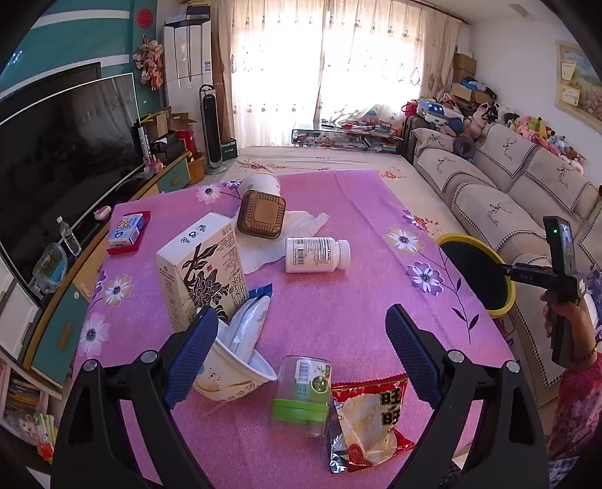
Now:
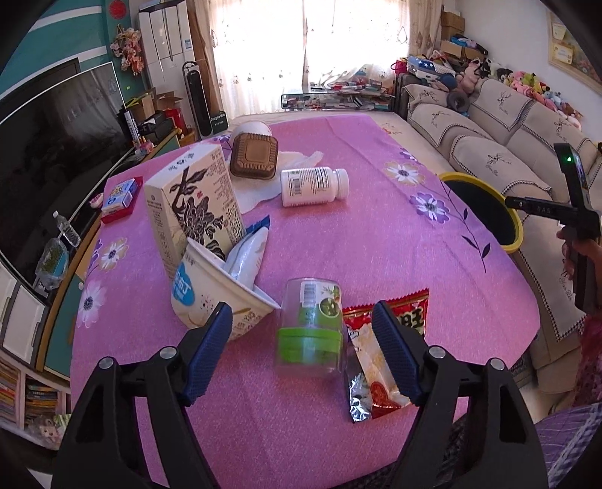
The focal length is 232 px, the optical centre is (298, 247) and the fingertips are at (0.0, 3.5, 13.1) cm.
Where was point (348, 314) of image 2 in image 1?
[336, 388]
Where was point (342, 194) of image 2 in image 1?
[343, 265]
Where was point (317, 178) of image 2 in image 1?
[320, 250]
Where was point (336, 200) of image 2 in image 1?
[336, 270]
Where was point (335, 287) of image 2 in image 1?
[327, 366]
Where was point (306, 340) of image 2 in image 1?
[297, 410]
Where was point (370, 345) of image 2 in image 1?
[352, 415]
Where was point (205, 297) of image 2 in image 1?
[213, 370]
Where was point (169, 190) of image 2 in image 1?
[181, 267]
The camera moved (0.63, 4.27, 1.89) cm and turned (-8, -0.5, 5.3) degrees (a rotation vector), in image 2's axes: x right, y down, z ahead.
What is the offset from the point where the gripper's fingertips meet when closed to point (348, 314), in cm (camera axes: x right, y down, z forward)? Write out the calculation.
Match in image 1: (336, 388)
Lens distortion: too large to triangulate
Estimated depth ≈ 16.7 cm
Right of the camera ≈ 3.8 cm
Down from the camera ≈ 5.0 cm
Offset = (right, down, depth) − fingertips = (3.8, 5.0, 16.7) − (0.0, 3.5, 13.1) = (3.8, 1.5, 3.6) cm
Between the fingers? no
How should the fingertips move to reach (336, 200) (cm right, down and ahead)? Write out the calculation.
Match in image 1: (336, 270)
Lens distortion: small
Corrected for the turn = (336, 270) rotated by (8, 0.5, -5.3) degrees = (338, 234)
Shift in y = 234 − 200 = 34 px
Pixels from centre = 234 − 247 = -13 px
Depth = (focal length × move down − pixels from centre × move ahead) ÷ shift = (232 × 4.27 − (-13) × 1.89) ÷ 34 = (990.64 − (-24.57)) ÷ 34 = 1015.21 ÷ 34 = 29.9 cm
Right of the camera ≈ 5.0 cm
Down from the camera ≈ -6.3 cm
Offset = (right, down, depth) − fingertips = (5.0, -6.3, 29.9) − (0.0, 3.5, 13.1) = (5.0, -9.8, 16.8) cm
Between the fingers? no
